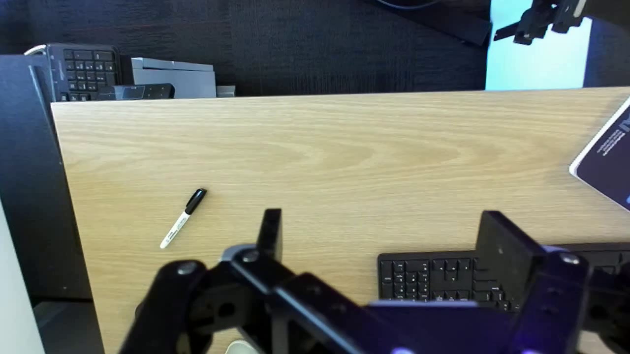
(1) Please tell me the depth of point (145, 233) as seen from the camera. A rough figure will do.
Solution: approx. 63 cm
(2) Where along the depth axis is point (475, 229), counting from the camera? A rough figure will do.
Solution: approx. 58 cm
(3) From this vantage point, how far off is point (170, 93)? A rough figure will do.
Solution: approx. 60 cm
